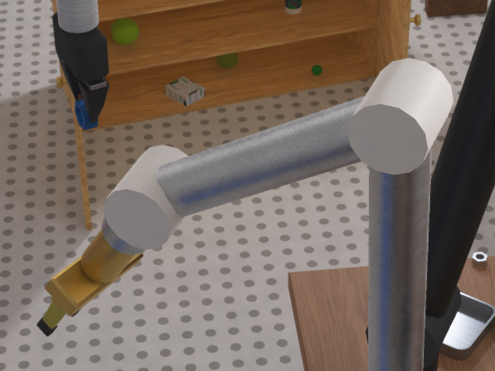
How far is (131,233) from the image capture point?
1.317 m

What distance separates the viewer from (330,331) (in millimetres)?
1812

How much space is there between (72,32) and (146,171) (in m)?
0.299

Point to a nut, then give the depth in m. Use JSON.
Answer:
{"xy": [479, 259], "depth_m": 1.924}

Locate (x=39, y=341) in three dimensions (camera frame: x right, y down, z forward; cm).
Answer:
(-43.5, 32.6, 285.0)

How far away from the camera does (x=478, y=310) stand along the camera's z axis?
1.834 m

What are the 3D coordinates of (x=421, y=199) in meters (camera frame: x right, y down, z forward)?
(0.156, 0.013, 1.213)

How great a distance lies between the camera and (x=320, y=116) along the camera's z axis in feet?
3.955

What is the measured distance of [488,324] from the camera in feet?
5.877

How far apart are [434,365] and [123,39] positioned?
198.7 centimetres

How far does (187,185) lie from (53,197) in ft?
6.580

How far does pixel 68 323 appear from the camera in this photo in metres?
2.892

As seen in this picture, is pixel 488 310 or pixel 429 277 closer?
pixel 429 277

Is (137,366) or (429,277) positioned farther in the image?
(137,366)

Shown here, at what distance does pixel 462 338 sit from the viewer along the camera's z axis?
179.4 centimetres

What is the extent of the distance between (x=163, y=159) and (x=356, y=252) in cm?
178.1

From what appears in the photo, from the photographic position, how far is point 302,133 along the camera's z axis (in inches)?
47.57

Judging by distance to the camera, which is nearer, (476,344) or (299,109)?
(476,344)
